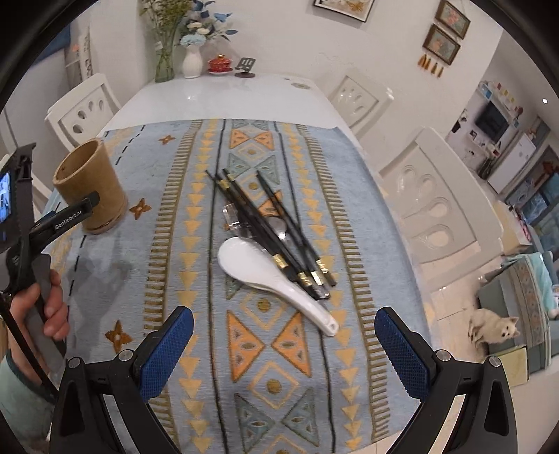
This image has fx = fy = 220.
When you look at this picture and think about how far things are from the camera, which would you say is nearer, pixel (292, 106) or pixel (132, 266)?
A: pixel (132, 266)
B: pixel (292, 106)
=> A: pixel (132, 266)
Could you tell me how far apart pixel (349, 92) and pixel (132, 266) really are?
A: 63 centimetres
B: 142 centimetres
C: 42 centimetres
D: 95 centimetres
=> D: 95 centimetres
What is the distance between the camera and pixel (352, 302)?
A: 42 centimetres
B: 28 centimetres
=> B: 28 centimetres
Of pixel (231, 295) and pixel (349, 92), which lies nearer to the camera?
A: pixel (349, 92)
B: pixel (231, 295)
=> B: pixel (231, 295)
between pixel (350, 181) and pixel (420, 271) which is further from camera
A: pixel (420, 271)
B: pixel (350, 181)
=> B: pixel (350, 181)
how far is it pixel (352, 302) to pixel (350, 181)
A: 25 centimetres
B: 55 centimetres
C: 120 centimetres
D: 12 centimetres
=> A: 25 centimetres
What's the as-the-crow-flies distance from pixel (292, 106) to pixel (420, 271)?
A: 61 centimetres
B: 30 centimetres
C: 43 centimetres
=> A: 61 centimetres
